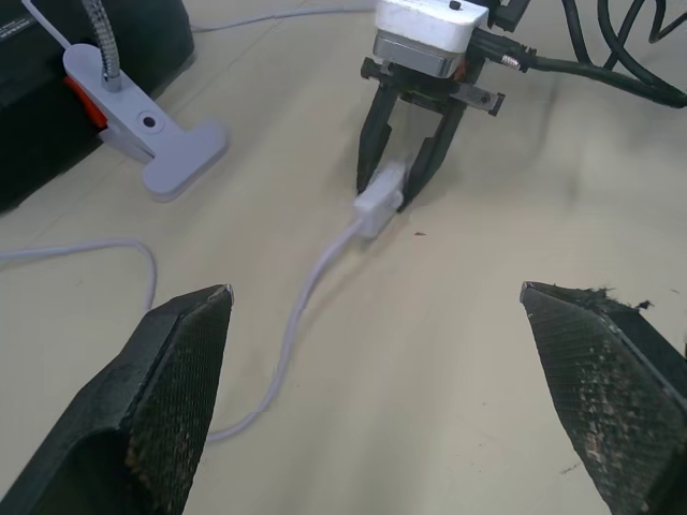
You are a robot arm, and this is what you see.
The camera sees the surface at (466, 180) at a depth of thirty centimetres.
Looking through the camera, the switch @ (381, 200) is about twenty-seven centimetres away.
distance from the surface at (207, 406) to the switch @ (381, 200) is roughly twenty centimetres
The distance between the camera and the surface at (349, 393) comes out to twenty-two centimetres.
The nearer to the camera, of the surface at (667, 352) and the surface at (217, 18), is the surface at (667, 352).
